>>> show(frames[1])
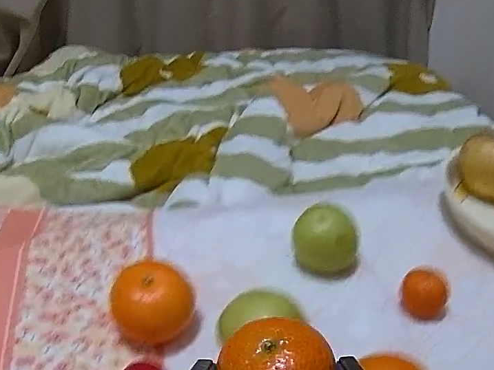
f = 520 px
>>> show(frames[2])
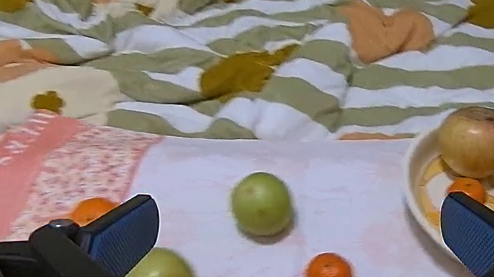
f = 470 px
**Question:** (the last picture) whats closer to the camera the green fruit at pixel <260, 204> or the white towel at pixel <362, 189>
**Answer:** The green fruit.

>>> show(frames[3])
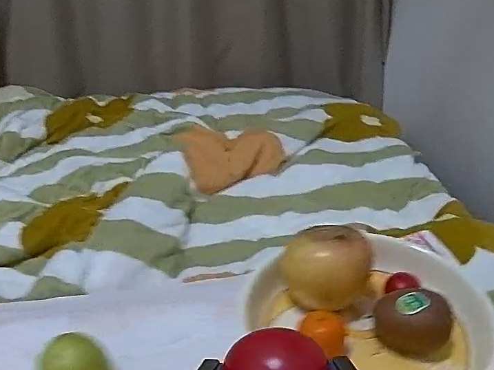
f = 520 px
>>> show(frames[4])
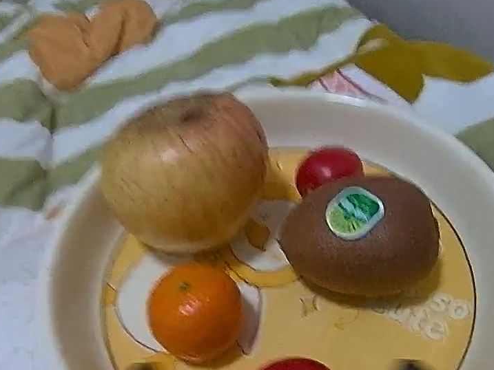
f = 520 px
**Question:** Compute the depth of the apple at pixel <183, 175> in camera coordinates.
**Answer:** About 18.9 cm.

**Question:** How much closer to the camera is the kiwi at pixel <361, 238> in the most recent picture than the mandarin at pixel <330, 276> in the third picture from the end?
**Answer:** 13.4 cm.

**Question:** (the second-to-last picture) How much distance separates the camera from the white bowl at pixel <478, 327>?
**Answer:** About 38.9 cm.

